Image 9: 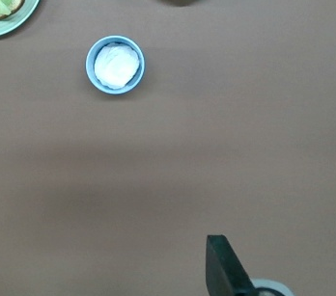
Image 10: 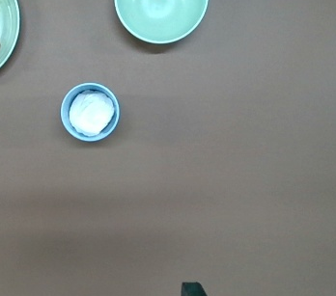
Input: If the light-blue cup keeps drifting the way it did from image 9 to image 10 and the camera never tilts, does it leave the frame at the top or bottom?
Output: bottom
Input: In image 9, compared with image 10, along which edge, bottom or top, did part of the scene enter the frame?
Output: bottom
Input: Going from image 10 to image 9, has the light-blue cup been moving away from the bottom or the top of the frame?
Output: the bottom
